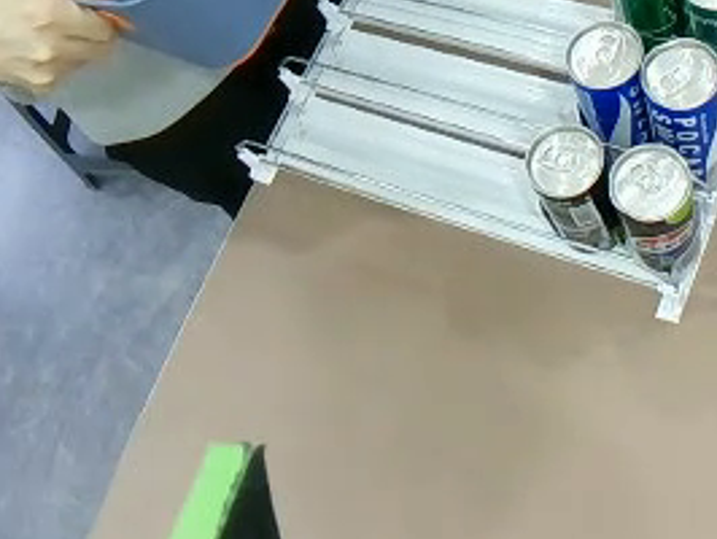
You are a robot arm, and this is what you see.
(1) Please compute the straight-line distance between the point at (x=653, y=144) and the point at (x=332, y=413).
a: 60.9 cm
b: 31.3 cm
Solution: b: 31.3 cm
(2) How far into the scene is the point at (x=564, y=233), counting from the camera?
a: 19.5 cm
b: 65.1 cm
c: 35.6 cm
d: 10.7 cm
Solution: b: 65.1 cm
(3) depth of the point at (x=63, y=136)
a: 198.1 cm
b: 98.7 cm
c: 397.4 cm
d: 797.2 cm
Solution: a: 198.1 cm
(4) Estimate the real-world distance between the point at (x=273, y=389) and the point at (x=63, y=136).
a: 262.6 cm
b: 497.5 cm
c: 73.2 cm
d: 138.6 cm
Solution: d: 138.6 cm
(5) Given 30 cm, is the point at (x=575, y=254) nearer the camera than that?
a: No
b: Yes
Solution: a: No
